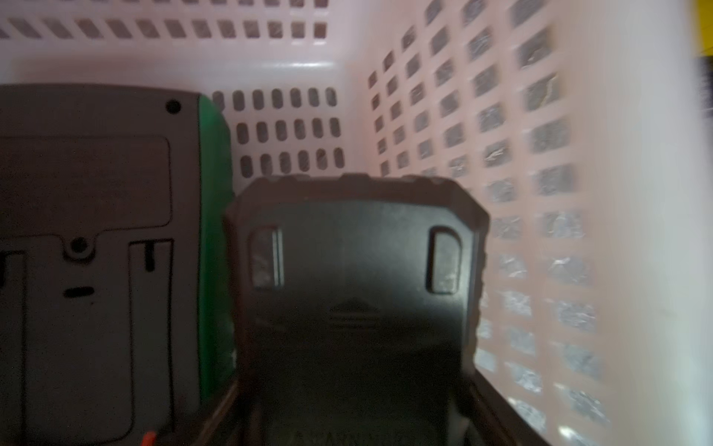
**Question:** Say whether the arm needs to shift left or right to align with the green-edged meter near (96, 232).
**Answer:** Going by the photo, left.

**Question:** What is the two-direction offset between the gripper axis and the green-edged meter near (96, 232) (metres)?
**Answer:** It's 0.088 m left and 0.046 m up in the gripper's frame.

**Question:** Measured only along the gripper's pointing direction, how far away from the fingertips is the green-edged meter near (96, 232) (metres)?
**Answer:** 0.012 m from the fingertips.

